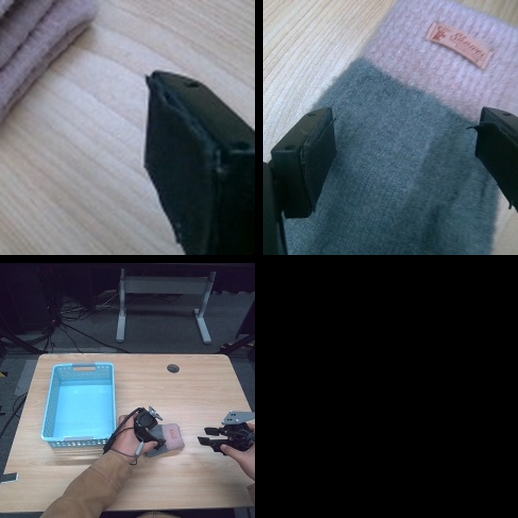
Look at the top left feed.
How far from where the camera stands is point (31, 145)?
18.2 cm

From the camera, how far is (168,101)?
0.311 feet

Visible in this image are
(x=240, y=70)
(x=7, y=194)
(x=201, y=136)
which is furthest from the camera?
(x=240, y=70)

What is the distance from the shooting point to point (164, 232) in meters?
0.176

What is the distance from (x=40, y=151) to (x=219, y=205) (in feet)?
0.369

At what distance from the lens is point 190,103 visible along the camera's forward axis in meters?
0.090

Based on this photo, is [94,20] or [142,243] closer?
[142,243]

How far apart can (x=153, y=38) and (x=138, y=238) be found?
8.5 cm

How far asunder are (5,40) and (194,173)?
0.107m

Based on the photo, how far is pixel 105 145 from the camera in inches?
7.34

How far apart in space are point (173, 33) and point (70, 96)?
0.177 feet

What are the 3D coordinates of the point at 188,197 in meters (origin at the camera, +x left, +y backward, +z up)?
(-0.010, -0.088, -0.012)

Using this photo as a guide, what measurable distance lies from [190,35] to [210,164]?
0.460 feet

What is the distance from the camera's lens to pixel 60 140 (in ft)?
0.606

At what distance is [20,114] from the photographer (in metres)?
0.186

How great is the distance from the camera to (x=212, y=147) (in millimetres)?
79

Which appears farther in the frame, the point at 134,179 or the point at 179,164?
the point at 134,179

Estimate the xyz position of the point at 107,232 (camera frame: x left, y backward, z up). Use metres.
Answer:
(0.008, -0.173, -0.037)

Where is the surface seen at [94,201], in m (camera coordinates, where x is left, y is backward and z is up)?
(0.013, -0.177, -0.027)

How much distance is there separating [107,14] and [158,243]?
0.099m

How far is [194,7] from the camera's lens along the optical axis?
21.7cm

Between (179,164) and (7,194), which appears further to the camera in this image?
(7,194)

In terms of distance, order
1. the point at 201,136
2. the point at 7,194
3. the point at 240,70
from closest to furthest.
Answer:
the point at 201,136
the point at 7,194
the point at 240,70
